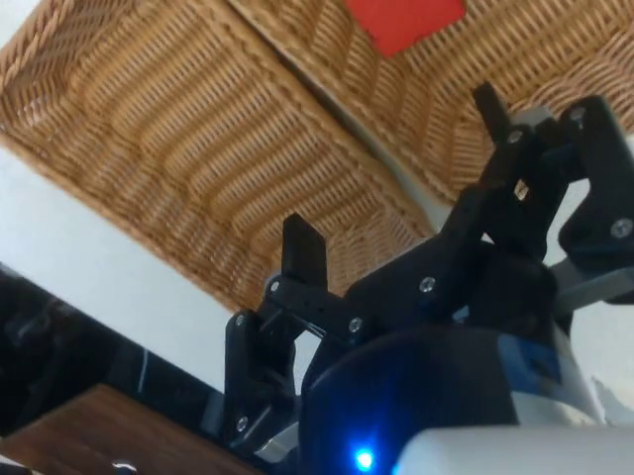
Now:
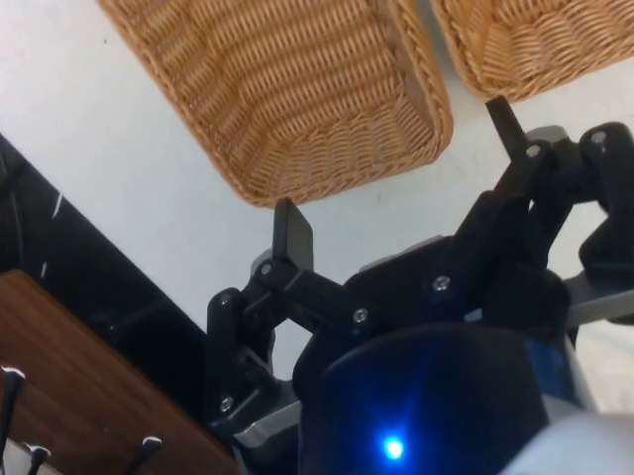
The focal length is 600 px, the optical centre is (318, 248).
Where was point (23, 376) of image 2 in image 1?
[134, 469]
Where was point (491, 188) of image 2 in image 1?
hidden
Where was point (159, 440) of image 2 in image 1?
out of view
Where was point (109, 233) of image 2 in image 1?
[161, 353]
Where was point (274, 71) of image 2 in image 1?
[262, 200]
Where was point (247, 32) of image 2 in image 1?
[221, 175]
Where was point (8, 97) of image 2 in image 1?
[39, 261]
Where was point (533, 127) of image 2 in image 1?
hidden
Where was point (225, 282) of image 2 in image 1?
hidden
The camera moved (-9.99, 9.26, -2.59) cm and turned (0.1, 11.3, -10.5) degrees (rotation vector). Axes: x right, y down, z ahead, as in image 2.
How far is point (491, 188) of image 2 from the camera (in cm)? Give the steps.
Match in image 1: hidden, so can't triangulate
Depth by eye ~ 55.6 cm
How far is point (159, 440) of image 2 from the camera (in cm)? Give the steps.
Match in image 1: out of view, so can't triangulate
Depth by eye ~ 103.3 cm
